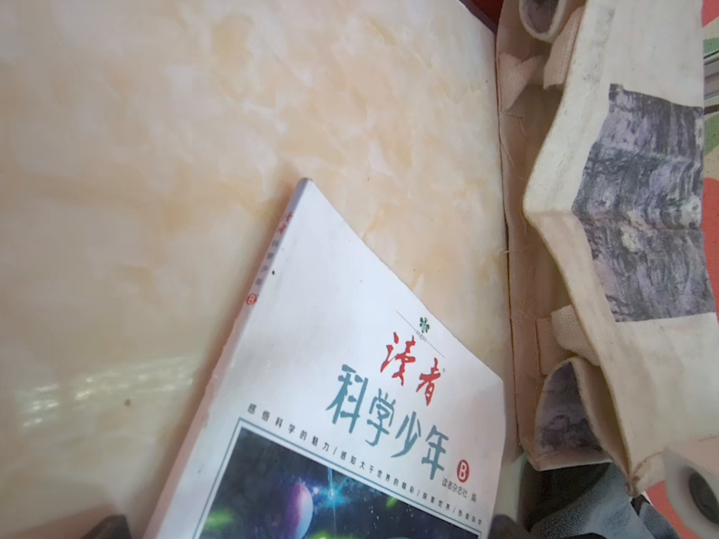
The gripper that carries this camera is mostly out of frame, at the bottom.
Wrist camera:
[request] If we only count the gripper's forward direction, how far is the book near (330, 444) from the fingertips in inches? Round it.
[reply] 2 inches
